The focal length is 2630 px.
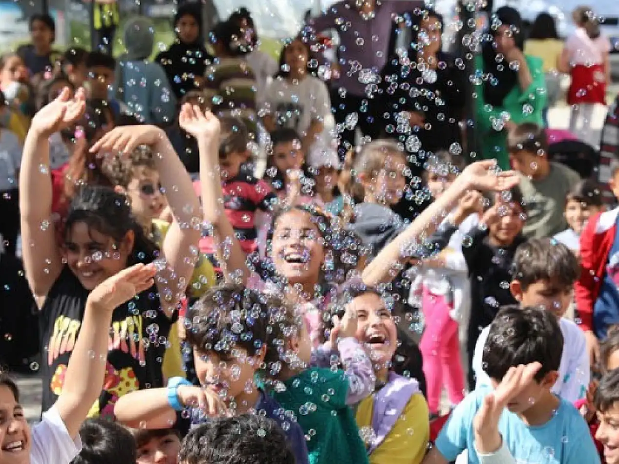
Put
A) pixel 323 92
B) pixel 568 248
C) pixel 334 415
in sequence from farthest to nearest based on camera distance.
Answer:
pixel 323 92 > pixel 568 248 > pixel 334 415

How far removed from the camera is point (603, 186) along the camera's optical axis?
9.90 meters

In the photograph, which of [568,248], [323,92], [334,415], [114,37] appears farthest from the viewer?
[114,37]

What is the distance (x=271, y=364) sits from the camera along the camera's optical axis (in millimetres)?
5682

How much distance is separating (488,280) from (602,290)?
1.95 feet

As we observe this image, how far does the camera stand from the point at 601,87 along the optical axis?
11108mm

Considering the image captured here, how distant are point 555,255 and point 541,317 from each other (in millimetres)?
1124

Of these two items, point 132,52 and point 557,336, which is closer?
point 557,336

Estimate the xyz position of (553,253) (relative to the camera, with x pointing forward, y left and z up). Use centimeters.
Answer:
(721, -67, -6)

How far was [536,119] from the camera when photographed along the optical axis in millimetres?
9998

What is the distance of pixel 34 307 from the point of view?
831 centimetres

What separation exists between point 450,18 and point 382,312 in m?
2.80

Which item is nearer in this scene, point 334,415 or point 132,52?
point 334,415

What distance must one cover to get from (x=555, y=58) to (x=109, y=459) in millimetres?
5439

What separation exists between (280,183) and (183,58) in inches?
64.7

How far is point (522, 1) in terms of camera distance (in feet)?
33.1

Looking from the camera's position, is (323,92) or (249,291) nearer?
(249,291)

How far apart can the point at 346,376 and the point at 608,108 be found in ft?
18.5

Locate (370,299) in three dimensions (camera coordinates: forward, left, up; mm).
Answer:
(6209, -143, -160)

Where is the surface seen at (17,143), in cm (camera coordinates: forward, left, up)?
(1050, 116, 35)

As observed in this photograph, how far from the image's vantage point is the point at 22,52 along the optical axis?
11.6 m

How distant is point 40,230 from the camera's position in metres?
6.55

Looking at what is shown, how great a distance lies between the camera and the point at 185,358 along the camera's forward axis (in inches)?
266
